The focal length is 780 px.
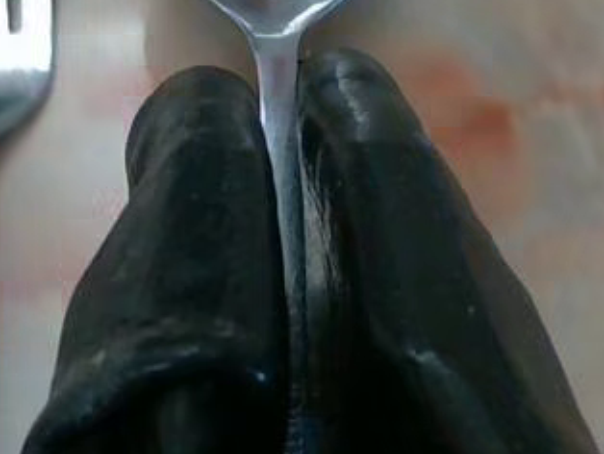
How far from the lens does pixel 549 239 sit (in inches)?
4.88

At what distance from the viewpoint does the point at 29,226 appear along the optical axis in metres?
0.106

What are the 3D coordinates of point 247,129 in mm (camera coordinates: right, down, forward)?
(-6, -11, 88)

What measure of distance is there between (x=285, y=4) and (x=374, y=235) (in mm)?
62

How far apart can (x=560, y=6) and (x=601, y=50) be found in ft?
0.036

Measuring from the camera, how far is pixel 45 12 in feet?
0.388

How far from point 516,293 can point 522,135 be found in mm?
67

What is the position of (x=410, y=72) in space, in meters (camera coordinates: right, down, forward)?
(0.018, -0.026, 0.130)

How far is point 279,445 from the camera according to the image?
67 mm

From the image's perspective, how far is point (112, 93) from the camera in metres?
0.116

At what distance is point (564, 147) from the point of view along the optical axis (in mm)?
131

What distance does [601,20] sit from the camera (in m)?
0.144

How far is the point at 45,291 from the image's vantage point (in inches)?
4.02

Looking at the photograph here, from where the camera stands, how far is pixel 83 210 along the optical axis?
10.8 centimetres

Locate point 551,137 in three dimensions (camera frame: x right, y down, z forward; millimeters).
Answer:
(41, -15, 131)
